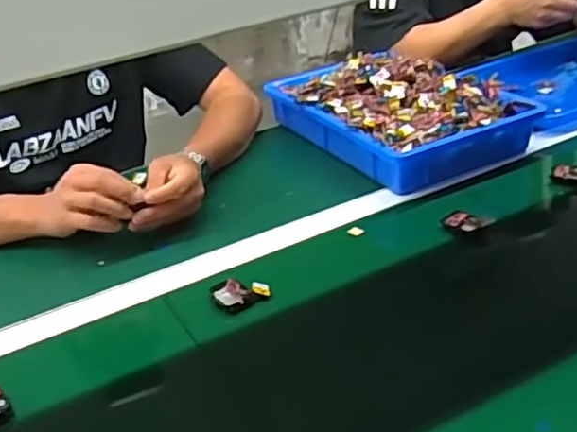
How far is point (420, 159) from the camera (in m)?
0.89
